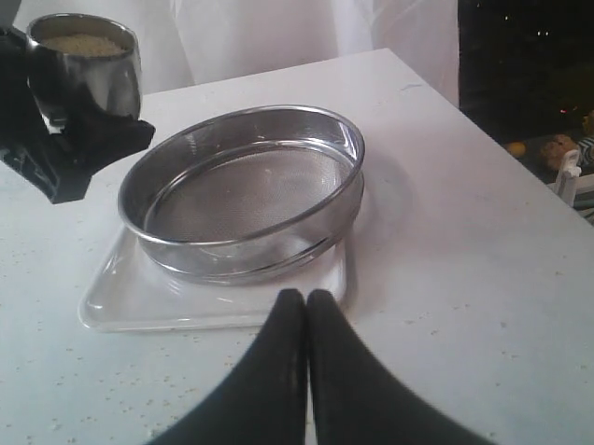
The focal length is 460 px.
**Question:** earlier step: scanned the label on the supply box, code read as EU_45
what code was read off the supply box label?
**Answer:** the code on the supply box label was EU_45.

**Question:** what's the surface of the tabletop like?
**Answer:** pale with small dark specks

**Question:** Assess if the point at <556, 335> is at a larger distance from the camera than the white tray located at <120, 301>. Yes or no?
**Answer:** No

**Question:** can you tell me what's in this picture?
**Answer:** a dark gripper holds a shiny metal cup of brownish stuff near a round metal sieve sitting on a white tray on a pale tabletop.

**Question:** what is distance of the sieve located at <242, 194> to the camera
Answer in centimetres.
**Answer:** I'd estimate 44.1 centimeters.

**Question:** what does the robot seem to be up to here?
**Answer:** probably pouring something out to sift it

